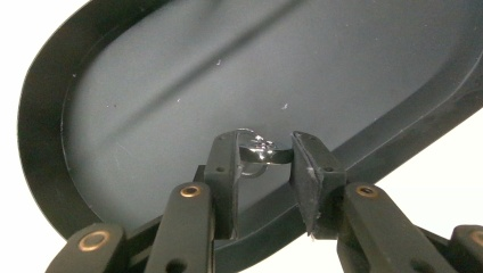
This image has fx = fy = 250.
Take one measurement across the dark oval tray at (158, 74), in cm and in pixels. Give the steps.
True size: about 23.1 cm
Opposite edges: (18, 118), (464, 118)
Size in pixels = 464 - 18 = 446 px
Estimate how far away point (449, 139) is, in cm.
16.4
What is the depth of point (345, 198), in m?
0.071
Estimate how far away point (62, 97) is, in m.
0.141
